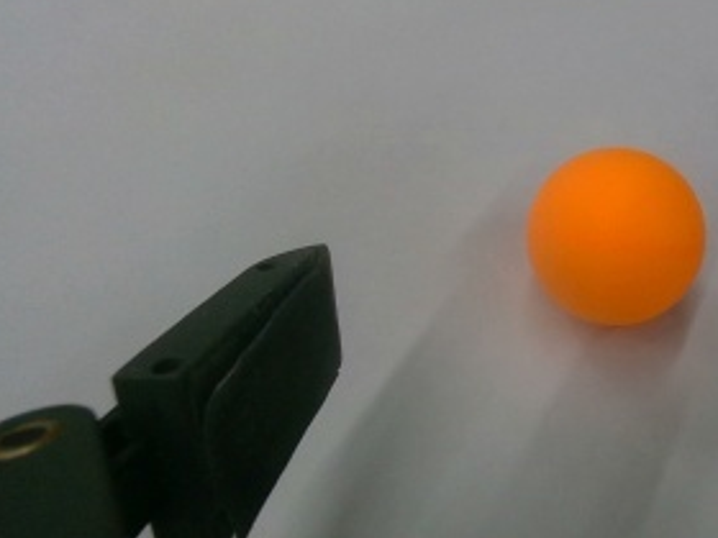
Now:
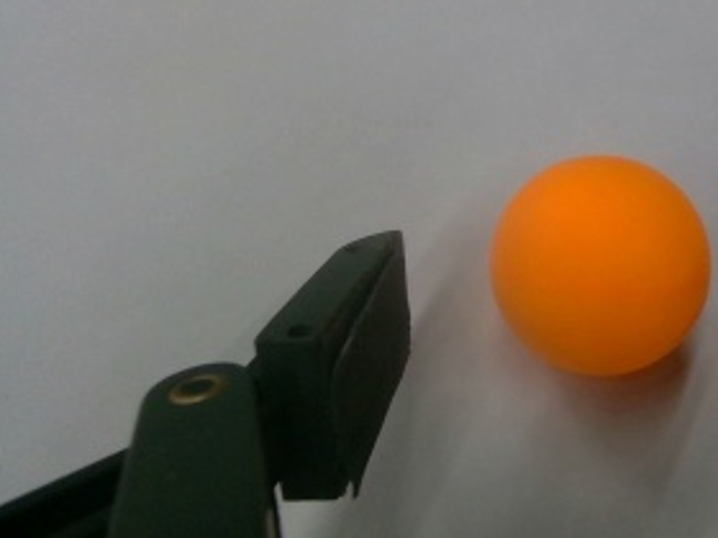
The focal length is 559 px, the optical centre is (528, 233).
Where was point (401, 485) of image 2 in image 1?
[448, 419]
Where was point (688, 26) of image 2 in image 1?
[692, 57]
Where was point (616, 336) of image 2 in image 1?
[630, 294]
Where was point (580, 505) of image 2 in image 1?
[597, 441]
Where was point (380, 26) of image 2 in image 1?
[424, 50]
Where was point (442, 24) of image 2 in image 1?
[477, 49]
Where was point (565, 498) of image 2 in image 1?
[584, 434]
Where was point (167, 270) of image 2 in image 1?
[250, 243]
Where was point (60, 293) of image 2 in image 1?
[163, 258]
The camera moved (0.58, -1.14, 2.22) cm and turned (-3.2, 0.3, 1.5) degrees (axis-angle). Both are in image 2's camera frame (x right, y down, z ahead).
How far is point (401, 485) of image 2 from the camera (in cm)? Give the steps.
Match in image 1: (448, 419)
Lens distortion: small
With the camera's turn undone = (448, 419) rotated by (3.2, -0.3, -1.5) degrees = (451, 387)
Disparity in y = 387 − 485 = -98 px
Pixels from centre = 387 − 233 = 154 px
Depth = (focal length × move down − pixels from centre × move ahead) ÷ disparity = (559 × (-1.14) − 154 × 2.22) ÷ (-98) = (-637.26 − 341.88) ÷ (-98) = -979.14 ÷ (-98) = 10.0 cm
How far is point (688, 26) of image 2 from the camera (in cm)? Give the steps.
Match in image 1: (692, 57)
Lens distortion: small
With the camera's turn undone = (692, 57) rotated by (3.2, -0.3, -1.5) degrees = (687, 18)
Disparity in y = 18 − 26 = -8 px, too small to triangulate
Depth by eye ≈ 18.8 cm
